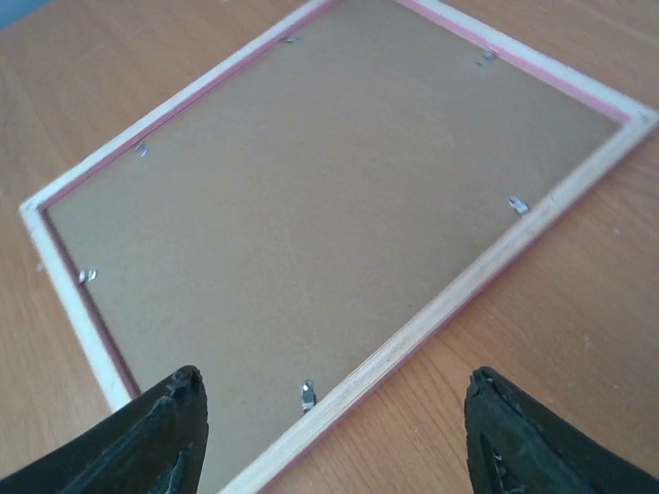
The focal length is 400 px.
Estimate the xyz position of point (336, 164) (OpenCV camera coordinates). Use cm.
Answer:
(0.6, -6.9, 34.5)

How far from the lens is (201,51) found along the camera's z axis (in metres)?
0.453

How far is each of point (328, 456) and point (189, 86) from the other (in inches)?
14.47

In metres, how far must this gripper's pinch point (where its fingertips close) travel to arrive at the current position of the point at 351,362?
0.187

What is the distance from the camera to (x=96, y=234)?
35.9cm

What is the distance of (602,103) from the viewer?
12.72 inches

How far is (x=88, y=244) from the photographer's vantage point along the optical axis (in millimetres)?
356

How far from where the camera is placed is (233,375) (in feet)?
0.937

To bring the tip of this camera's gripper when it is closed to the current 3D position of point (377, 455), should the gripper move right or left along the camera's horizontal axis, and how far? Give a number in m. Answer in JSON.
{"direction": "right", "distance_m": 0.029}

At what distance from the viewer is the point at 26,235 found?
38.2 cm

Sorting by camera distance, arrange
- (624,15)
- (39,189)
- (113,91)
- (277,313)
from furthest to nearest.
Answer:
(113,91) → (39,189) → (624,15) → (277,313)

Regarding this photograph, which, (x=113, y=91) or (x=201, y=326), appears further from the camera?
(x=113, y=91)

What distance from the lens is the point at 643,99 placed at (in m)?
0.325

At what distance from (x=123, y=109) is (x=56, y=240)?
0.162m

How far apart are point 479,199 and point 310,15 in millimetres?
285

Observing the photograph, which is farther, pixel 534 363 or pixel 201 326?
pixel 201 326

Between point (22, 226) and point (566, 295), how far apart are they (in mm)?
477

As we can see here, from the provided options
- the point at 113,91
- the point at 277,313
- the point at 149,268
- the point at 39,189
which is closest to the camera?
the point at 277,313

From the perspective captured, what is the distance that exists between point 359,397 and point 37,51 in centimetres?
58.7

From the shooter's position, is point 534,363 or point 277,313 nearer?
point 534,363

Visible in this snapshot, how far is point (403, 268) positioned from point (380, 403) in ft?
0.314

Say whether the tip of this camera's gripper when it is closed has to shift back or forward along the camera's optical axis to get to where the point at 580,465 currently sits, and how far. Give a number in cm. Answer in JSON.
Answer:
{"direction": "back", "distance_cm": 4.2}

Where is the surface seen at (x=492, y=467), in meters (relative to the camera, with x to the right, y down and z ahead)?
(0.033, 0.045, 0.080)

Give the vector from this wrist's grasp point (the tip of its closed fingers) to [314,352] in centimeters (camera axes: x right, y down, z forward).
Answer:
(-1.2, 4.3, 18.7)

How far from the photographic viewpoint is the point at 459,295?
0.903 ft

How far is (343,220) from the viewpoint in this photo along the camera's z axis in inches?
12.66

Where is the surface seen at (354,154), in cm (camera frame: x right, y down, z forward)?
(2.2, -7.7, 34.6)
